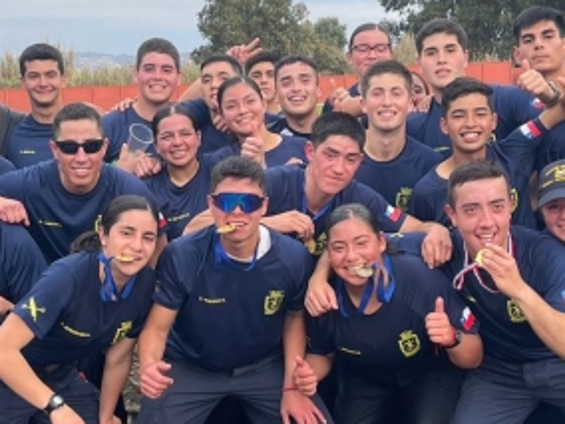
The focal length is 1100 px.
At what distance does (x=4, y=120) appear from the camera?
698 cm

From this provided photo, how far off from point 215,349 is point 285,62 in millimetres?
2302

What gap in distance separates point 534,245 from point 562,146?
0.88m

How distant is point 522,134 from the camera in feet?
17.9

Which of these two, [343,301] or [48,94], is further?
[48,94]

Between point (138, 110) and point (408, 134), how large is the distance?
6.17 feet

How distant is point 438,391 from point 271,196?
1274 mm

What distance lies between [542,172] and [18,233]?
2466 millimetres

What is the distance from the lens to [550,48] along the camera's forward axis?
578 centimetres

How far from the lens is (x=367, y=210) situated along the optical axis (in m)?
4.69

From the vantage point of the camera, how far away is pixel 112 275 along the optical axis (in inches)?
186

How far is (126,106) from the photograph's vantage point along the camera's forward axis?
726cm

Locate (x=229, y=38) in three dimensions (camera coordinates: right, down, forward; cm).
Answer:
(-222, -731, 4657)

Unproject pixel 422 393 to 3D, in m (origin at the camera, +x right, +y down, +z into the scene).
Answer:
(0.66, 0.85, 5.13)

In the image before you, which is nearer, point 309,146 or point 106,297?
point 106,297

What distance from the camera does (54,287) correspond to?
4.67m

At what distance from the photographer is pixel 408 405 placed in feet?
17.0

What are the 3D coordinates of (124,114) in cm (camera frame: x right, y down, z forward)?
(-103, -63, 717)

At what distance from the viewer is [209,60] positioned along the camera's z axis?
6990 millimetres

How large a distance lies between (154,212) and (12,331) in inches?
30.7

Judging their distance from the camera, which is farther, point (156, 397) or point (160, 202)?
point (160, 202)
